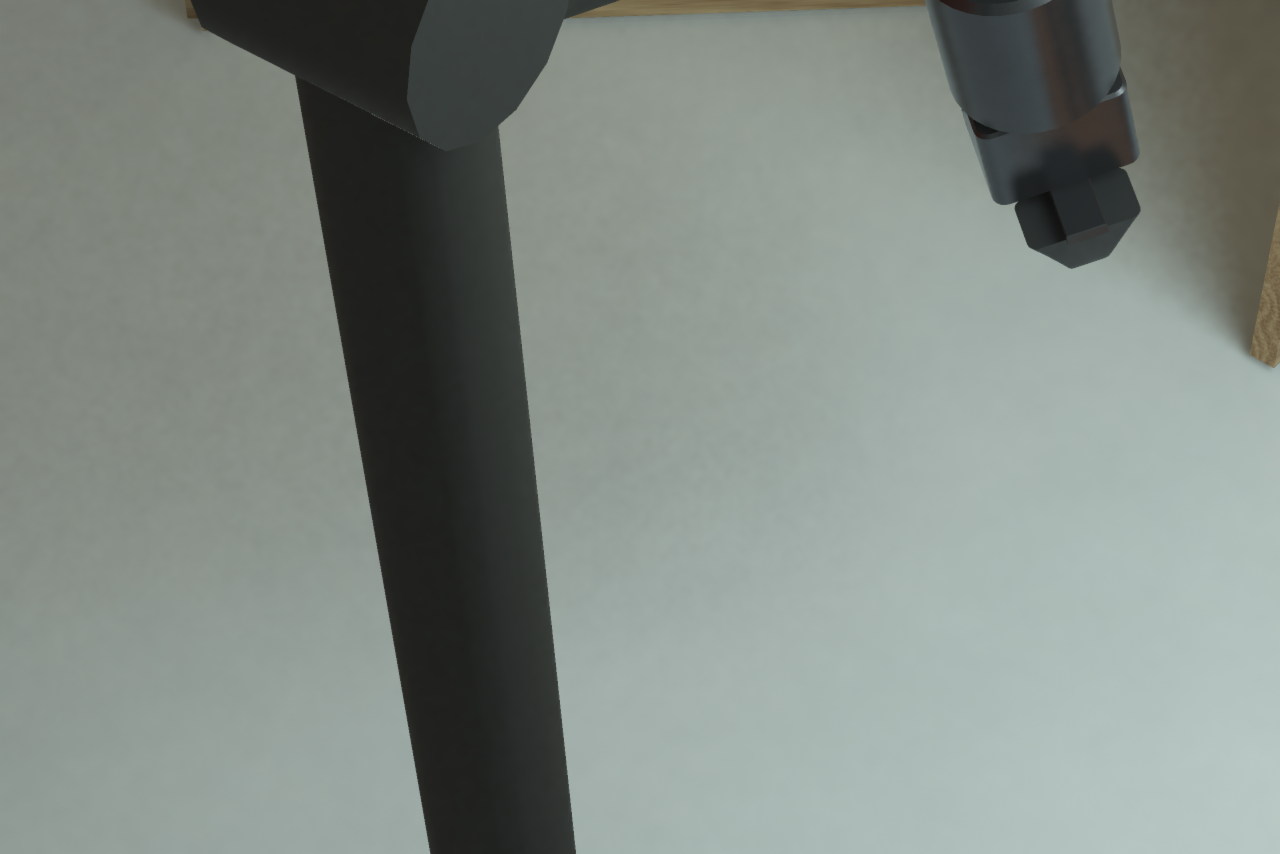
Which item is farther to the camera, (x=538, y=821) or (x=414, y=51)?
(x=538, y=821)

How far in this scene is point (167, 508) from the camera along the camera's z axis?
1.437m

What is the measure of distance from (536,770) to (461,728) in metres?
0.039

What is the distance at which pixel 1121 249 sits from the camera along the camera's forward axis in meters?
1.552

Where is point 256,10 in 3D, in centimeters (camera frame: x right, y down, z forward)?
(-8.9, -9.7, 71.0)

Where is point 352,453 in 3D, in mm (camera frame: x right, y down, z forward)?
(-138, 13, 1460)

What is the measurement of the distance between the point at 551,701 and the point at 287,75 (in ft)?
2.566

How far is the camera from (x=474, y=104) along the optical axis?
719mm

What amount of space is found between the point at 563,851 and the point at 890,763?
36.1cm

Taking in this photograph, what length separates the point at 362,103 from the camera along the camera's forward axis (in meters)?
0.710

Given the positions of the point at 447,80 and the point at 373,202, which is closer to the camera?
the point at 447,80

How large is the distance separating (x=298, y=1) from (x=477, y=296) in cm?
11.2

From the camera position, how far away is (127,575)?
4.623 feet

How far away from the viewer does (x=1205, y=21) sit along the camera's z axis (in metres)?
1.675

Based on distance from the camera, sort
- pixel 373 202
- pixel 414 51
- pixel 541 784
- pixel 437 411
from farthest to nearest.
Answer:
pixel 541 784 → pixel 437 411 → pixel 373 202 → pixel 414 51

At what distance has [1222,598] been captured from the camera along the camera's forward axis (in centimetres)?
139.4

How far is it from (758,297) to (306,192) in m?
0.246

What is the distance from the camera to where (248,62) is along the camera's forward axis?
165.8 cm

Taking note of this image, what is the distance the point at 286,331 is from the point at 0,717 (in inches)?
10.38

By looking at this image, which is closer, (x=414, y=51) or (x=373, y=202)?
(x=414, y=51)

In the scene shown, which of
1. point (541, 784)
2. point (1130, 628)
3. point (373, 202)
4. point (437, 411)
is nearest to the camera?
point (373, 202)

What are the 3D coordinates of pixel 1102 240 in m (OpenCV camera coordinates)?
(0.175, -0.070, 1.152)

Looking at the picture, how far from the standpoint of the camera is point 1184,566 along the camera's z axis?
1.408 meters
